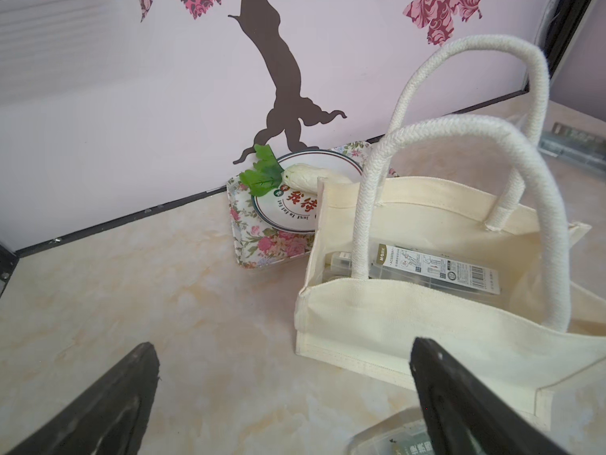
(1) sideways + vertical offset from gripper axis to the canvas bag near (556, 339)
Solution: Right: 7.0 inches / down: 2.4 inches.
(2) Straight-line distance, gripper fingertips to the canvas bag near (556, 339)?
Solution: 7.7 inches.
